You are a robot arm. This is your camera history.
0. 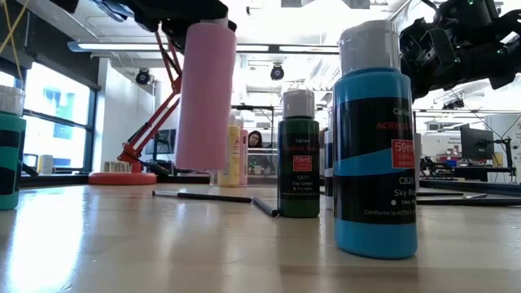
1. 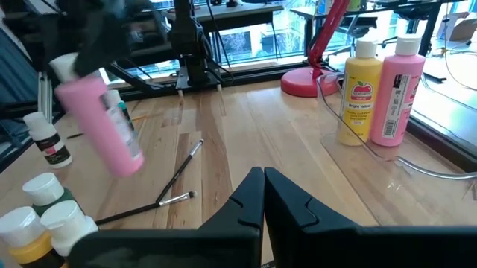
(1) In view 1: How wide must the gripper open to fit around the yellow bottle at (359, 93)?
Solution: 4.7 centimetres.
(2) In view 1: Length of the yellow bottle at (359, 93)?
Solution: 16.2 centimetres.
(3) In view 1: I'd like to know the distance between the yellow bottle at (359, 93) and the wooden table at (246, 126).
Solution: 21.7 centimetres.
